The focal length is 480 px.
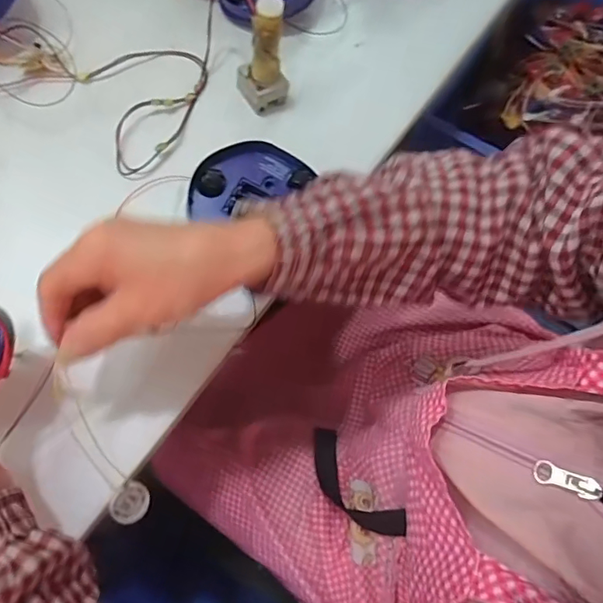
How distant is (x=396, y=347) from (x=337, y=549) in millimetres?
208

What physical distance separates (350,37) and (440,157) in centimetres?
23.4

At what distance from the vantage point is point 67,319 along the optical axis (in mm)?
263

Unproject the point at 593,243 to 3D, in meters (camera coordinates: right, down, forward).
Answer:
(0.162, -0.033, 0.293)

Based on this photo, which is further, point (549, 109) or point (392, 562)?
point (549, 109)

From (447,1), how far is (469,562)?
1.843ft

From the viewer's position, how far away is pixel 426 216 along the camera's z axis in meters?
0.28

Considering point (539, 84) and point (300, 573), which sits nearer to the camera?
point (300, 573)

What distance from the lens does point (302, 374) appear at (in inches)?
22.84

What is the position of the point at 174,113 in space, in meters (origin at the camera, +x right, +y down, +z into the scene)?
(-0.121, -0.176, 0.432)

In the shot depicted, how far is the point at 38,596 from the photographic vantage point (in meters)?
0.23

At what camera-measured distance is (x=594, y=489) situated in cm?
23.9

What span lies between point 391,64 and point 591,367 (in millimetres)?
404

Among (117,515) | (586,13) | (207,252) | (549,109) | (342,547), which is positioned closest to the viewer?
(207,252)

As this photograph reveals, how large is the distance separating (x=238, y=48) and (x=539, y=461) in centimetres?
43.7

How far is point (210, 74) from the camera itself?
454 millimetres

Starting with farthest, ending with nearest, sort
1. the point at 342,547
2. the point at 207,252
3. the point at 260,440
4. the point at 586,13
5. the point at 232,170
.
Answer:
the point at 586,13 → the point at 260,440 → the point at 342,547 → the point at 232,170 → the point at 207,252

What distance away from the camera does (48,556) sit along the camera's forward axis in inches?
9.25

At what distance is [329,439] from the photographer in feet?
1.70

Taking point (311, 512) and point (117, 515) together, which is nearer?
point (117, 515)

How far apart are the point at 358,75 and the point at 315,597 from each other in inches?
20.54

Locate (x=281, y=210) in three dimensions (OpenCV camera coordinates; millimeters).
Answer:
(-13, -51, 264)

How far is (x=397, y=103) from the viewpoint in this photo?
56.3 cm
